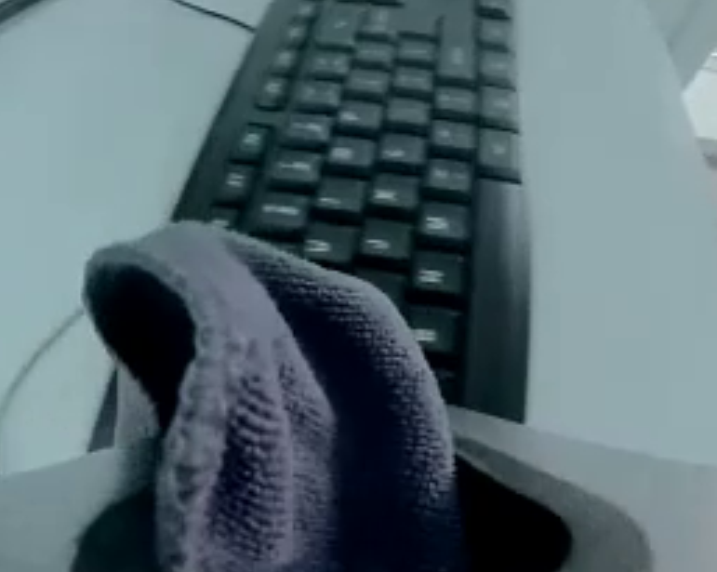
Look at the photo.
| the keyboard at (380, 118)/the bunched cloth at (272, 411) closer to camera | The bunched cloth. |
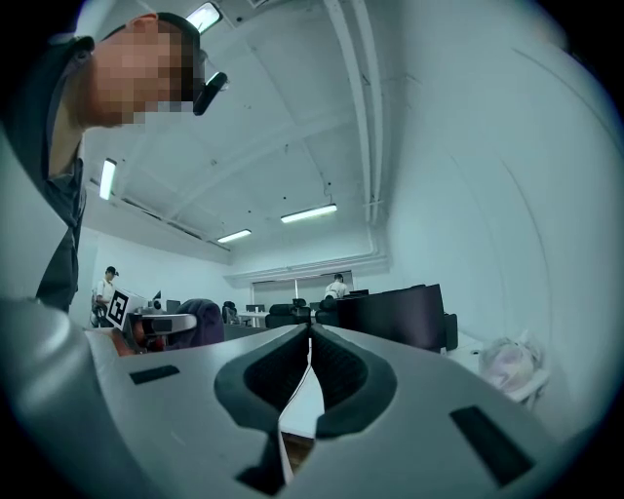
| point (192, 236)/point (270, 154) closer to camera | Point (270, 154). |
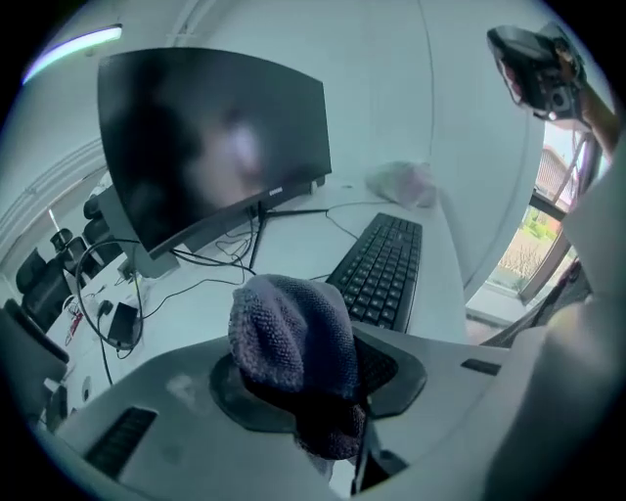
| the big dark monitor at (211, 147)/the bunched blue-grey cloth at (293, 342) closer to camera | The bunched blue-grey cloth. |
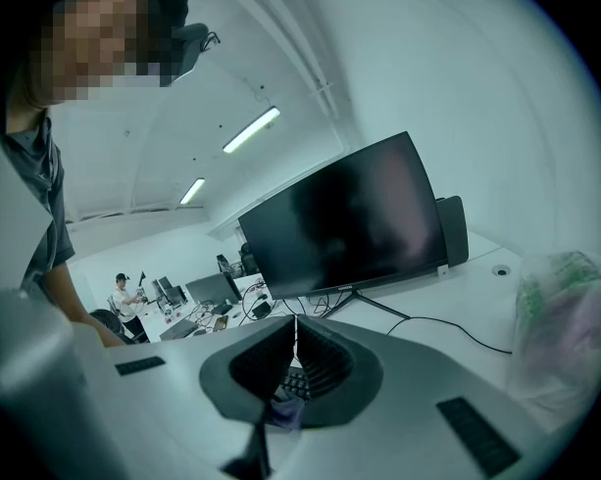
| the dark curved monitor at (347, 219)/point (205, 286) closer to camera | The dark curved monitor at (347, 219). |
